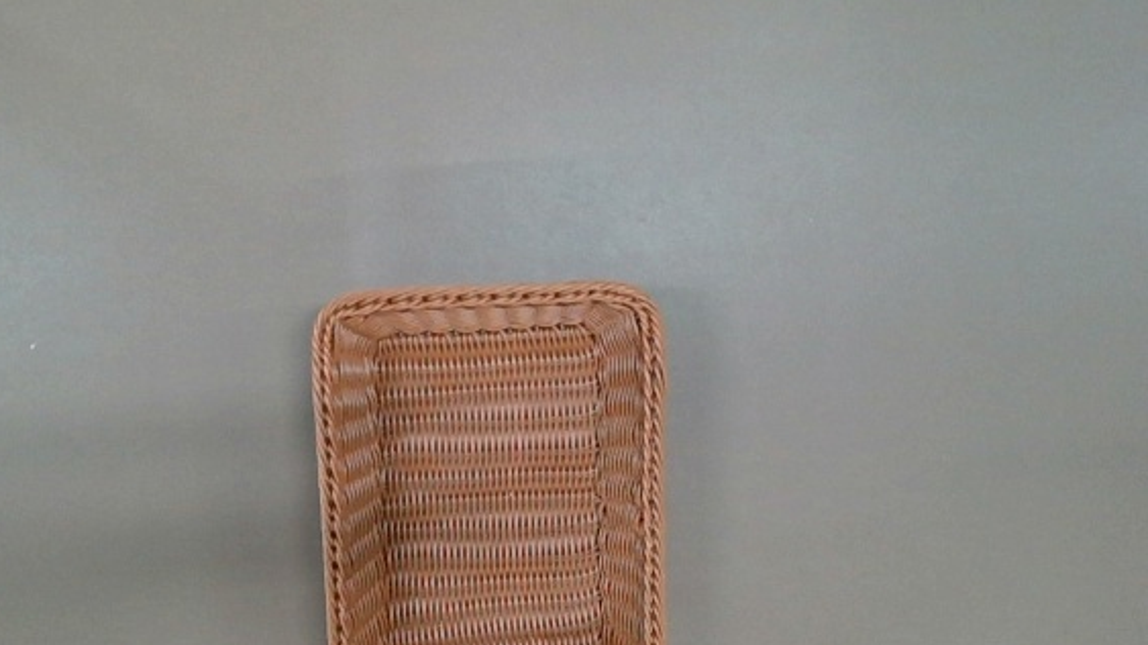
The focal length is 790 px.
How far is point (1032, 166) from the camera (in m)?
0.591
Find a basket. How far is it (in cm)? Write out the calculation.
Location: (488, 419)
Edge pixels: (324, 523), (662, 509)
Span in the image = sqrt((662 - 324)**2 + (523 - 509)**2) = 338 px
True span ~ 24.0 cm
Distance from the camera = focal length * true span / span in the image = 790 * 24.0 / 338 = 56.1 cm
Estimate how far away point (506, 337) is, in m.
0.599
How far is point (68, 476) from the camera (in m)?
0.611
